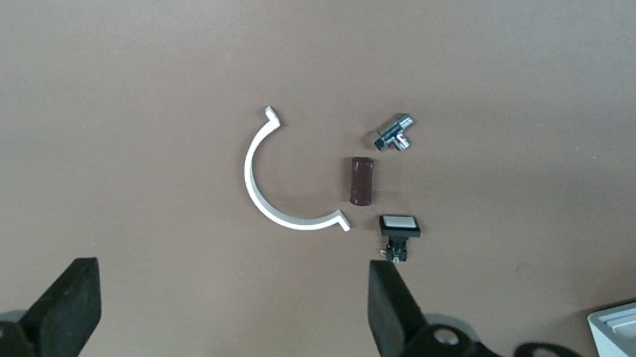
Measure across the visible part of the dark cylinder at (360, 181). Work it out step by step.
Actual size ≈ 6.5 cm
Edges: (360, 205), (362, 157)
Apparent size = √((362 - 360)² + (205 - 157)²) = 48 px
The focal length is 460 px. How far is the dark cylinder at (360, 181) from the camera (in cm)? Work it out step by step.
Distance from the camera = focal length · actual size / apparent size = 460 · 6.5 / 48 = 62.3 cm
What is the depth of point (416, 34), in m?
0.59
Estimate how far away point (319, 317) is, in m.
0.67
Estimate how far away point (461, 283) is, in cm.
64.0
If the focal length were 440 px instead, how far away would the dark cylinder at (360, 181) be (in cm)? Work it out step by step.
Distance from the camera = focal length · actual size / apparent size = 440 · 6.5 / 48 = 59.6 cm
